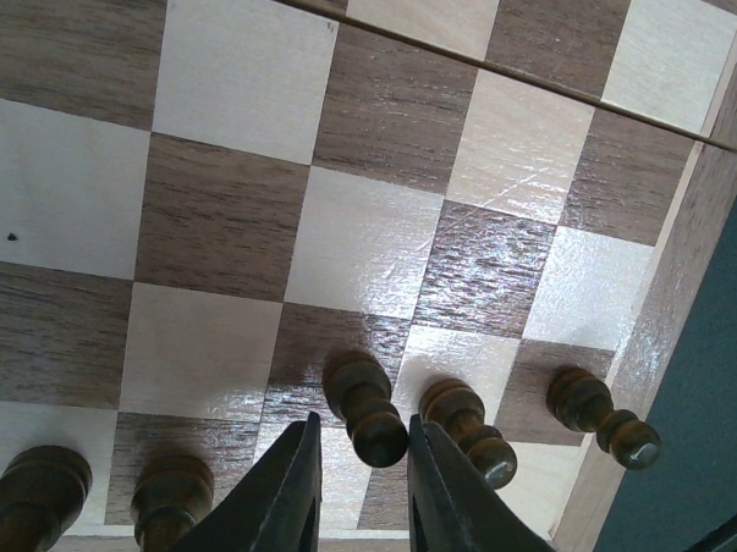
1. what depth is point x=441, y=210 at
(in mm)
108mm
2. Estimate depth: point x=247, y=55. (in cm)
9.0cm
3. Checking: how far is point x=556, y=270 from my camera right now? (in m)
0.119m
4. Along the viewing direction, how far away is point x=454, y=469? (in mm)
69mm
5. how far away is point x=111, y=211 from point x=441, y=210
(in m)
0.068m
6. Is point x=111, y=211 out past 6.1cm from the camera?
yes
